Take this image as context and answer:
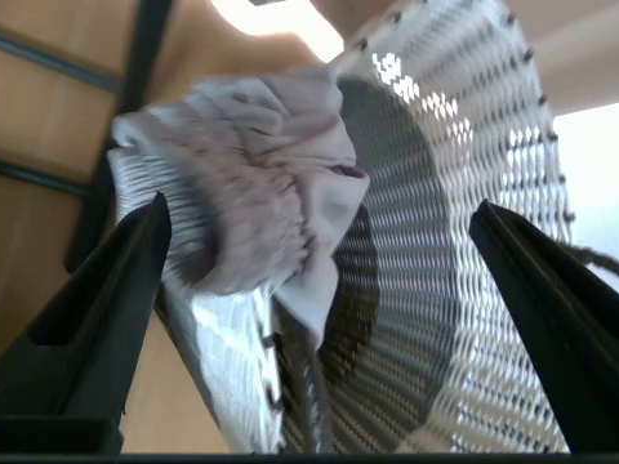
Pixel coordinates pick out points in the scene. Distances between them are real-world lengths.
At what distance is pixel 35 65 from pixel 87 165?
0.146m

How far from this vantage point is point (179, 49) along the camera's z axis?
2.045 ft

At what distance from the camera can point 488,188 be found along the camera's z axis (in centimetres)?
46.4

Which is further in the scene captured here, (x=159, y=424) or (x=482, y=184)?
(x=159, y=424)

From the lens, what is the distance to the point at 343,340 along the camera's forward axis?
2.292 ft

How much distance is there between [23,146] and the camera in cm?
54.3

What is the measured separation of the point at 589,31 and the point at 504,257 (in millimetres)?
719

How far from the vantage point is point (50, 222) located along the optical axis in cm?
56.7

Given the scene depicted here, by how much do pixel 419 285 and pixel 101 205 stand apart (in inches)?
18.74

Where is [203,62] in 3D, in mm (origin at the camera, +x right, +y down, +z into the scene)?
(-166, -265, 642)

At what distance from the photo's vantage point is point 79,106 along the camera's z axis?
22.47 inches

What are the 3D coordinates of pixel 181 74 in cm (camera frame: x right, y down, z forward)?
(-19.7, -24.3, 62.8)

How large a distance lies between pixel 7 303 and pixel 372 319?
0.538 m

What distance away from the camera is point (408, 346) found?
624 mm

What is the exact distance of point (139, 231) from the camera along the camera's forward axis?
0.498 ft

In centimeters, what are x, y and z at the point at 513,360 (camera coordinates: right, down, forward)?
(23.6, 14.8, 48.5)

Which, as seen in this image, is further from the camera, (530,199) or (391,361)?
(391,361)

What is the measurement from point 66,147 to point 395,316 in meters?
0.542

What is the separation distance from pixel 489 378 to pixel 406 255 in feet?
0.633

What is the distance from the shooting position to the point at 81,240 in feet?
1.916
